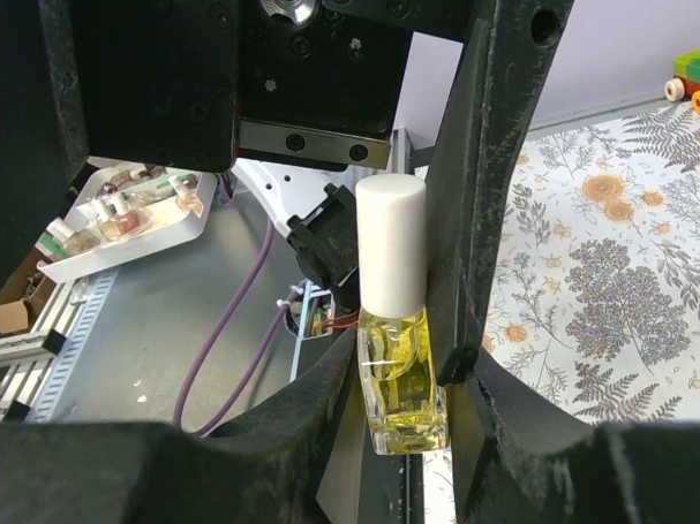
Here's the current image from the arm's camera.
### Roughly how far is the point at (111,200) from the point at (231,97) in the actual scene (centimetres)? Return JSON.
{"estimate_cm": 76.2}

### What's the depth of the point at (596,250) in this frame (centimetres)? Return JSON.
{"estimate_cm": 50.1}

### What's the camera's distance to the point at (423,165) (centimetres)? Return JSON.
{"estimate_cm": 71.4}

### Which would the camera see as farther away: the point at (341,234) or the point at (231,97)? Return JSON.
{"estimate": "point at (341,234)"}

